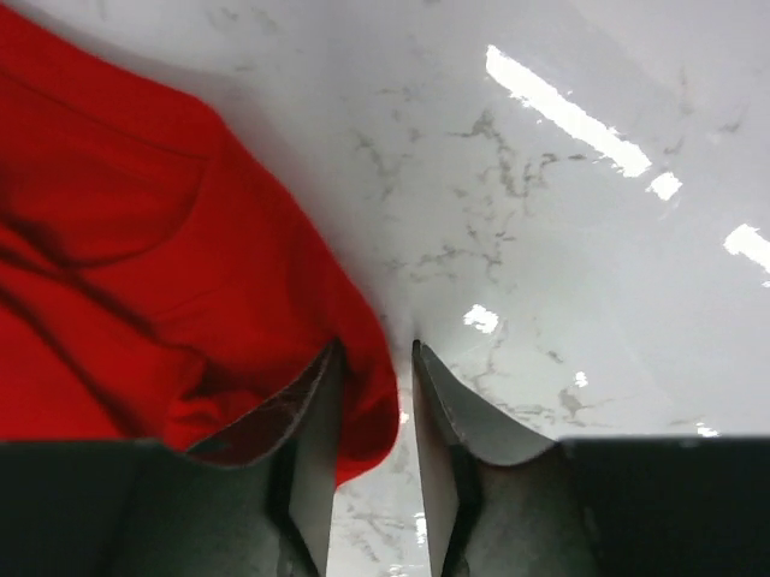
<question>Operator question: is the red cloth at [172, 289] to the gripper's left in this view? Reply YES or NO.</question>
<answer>YES</answer>
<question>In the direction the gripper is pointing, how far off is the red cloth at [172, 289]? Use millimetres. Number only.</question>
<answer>9</answer>
